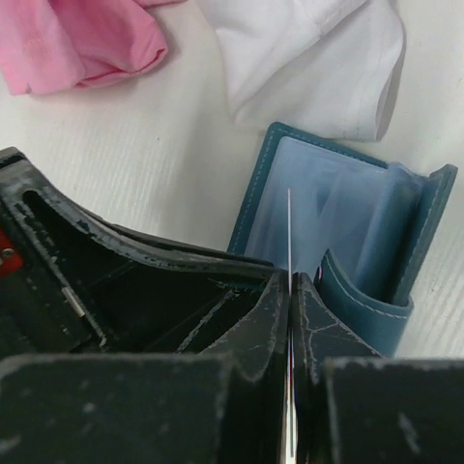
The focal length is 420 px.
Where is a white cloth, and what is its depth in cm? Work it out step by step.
Location: (312, 50)
Opposite edges: (225, 70), (392, 70)
Apparent span = 392 - 225 = 167 px
Physical span ≈ 8.1 cm
Distance = focal length · physical span / apparent span = 420 · 8.1 / 167 = 20.4 cm
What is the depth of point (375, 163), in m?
0.193
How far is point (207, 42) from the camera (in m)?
0.217
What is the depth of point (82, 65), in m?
0.201
